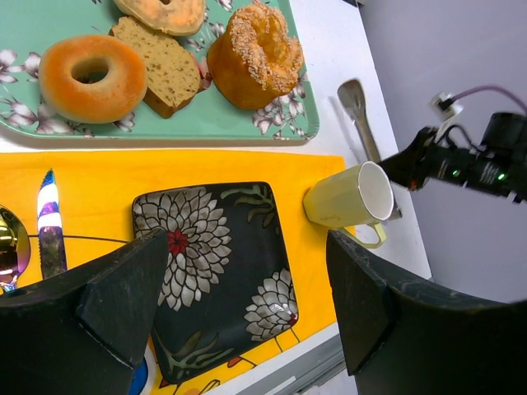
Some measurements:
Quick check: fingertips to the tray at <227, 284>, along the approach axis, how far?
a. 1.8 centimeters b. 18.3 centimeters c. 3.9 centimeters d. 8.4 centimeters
d. 8.4 centimeters
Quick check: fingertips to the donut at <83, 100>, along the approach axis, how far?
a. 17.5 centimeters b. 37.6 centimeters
a. 17.5 centimeters
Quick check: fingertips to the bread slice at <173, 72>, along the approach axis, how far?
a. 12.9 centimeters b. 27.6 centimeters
b. 27.6 centimeters
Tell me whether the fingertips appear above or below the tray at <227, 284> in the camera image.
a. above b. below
a. above
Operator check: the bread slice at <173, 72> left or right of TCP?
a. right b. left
b. left
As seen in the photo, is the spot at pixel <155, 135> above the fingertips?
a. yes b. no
a. yes
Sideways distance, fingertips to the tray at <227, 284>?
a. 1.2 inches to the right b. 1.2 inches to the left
b. 1.2 inches to the left
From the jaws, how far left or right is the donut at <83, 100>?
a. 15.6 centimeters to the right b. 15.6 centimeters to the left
b. 15.6 centimeters to the left
